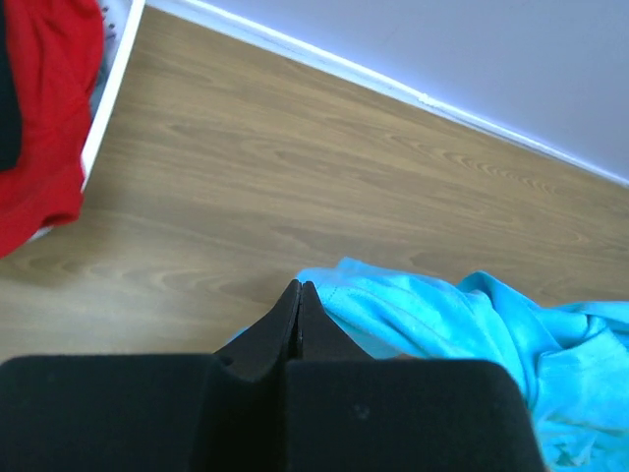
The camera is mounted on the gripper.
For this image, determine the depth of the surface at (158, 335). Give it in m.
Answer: 0.369 meters.
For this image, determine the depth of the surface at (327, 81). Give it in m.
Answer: 0.519 meters.
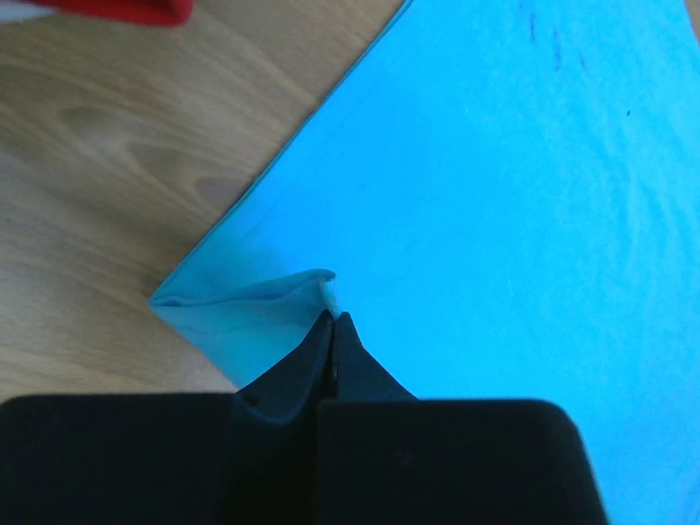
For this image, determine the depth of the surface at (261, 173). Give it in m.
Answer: 0.189 meters.
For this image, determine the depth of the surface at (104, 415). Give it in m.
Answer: 0.033 meters.
